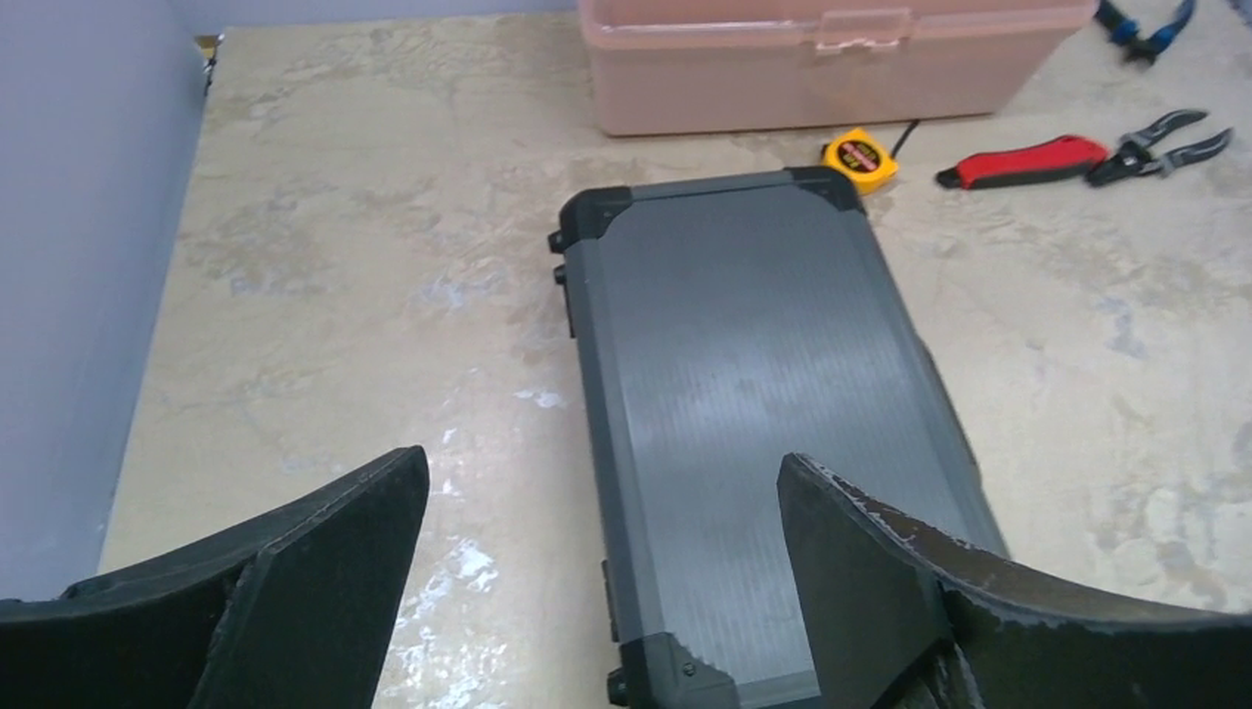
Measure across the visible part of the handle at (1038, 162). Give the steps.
Actual size: about 16.1 cm
Edge pixels: (940, 183), (1106, 148)
Size in pixels = sqrt((1106 - 940)^2 + (183 - 148)^2) = 170 px
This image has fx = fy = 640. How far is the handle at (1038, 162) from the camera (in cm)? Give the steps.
Distance from the camera = focal length * actual size / size in pixels = 640 * 16.1 / 170 = 60.6 cm
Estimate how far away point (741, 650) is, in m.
0.302
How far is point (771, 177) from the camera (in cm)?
43.8
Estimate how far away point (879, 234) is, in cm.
55.0
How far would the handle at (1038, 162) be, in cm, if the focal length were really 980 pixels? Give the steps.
Distance from the camera = focal length * actual size / size in pixels = 980 * 16.1 / 170 = 92.8 cm
